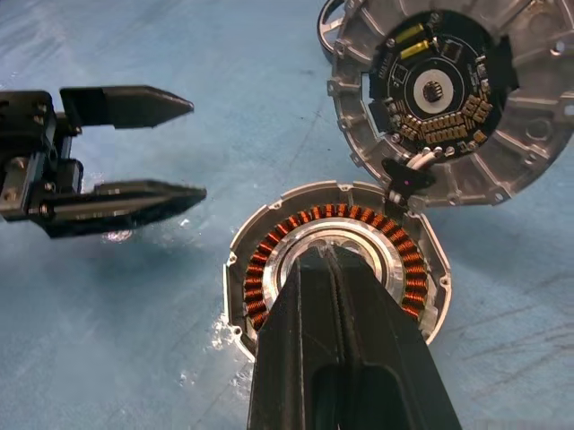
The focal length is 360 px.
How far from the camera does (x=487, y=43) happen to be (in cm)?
11.3

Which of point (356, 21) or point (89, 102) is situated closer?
point (356, 21)

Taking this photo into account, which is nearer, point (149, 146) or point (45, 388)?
point (45, 388)

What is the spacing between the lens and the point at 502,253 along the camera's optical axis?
0.557 feet

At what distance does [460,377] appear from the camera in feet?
0.475

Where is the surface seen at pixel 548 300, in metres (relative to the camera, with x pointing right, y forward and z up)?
(0.116, 0.153, -0.038)

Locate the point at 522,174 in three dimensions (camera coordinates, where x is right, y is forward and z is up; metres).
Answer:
(0.081, 0.118, 0.014)

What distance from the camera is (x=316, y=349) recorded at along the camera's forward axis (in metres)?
0.062

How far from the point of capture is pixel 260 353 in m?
0.066

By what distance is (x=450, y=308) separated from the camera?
0.161 meters

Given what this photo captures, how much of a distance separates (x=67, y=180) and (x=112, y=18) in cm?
37.8

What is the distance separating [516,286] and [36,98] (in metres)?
0.256

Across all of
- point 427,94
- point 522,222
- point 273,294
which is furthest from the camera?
point 522,222

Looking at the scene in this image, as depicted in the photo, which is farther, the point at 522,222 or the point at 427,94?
the point at 522,222

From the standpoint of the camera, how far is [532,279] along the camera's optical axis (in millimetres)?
160

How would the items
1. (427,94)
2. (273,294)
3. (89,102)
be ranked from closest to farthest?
(427,94) → (273,294) → (89,102)

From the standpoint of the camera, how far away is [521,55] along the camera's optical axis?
0.105 metres

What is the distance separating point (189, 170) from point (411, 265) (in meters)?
0.168

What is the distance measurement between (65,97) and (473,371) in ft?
0.819

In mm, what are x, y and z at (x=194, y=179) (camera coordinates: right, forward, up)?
(-61, 248, 25)

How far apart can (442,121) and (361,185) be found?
4.8 centimetres

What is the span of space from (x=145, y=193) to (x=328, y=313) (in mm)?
131

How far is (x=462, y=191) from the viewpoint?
13.8 cm
